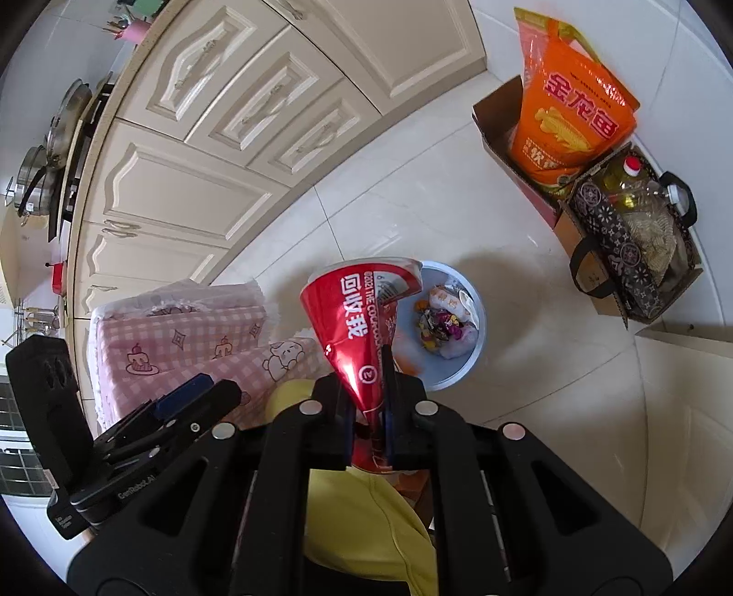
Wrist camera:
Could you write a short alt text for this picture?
A black gripper holds a crumpled can above a small bin on a tiled kitchen floor.
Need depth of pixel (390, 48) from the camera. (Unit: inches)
21.7 in.
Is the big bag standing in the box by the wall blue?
No, it's orange.
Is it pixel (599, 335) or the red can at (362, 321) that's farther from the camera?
Pixel (599, 335).
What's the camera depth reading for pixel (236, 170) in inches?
29.6 in.
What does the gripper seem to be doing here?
It seems to be dropping a crushed drink can into a trash bin.
